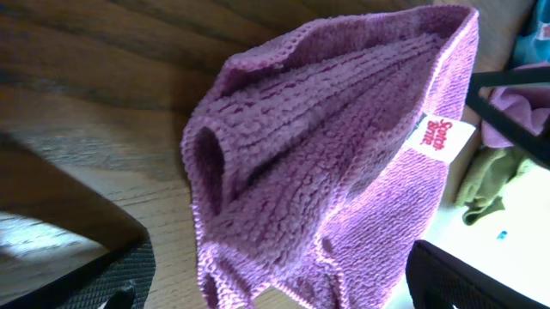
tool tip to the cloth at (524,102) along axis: 23.5 centimetres
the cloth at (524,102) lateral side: Right
